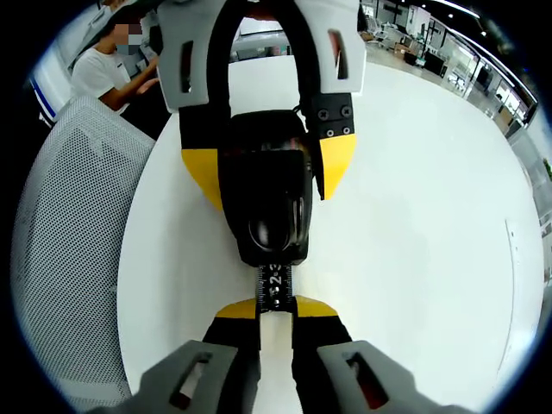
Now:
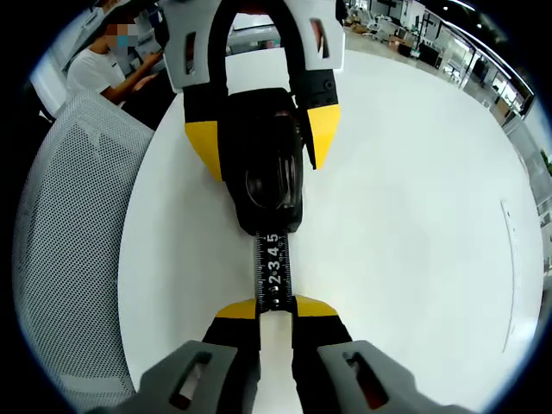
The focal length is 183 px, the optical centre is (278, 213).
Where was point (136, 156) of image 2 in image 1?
[136, 165]
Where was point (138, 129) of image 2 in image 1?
[138, 139]
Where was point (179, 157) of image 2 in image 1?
[180, 171]
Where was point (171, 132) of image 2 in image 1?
[171, 145]
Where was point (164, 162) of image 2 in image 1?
[164, 175]
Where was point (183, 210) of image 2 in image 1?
[182, 228]
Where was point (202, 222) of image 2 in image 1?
[200, 241]
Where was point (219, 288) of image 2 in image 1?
hidden
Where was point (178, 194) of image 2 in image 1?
[178, 210]
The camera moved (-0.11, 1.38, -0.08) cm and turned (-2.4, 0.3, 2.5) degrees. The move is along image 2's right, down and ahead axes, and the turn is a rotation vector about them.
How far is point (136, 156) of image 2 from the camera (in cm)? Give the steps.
Match in image 1: (136, 165)
Lens distortion: too large to triangulate
Estimated depth ≈ 20.3 cm
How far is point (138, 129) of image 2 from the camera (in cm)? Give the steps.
Match in image 1: (138, 139)
Lens distortion: too large to triangulate
Estimated depth ≈ 19.9 cm
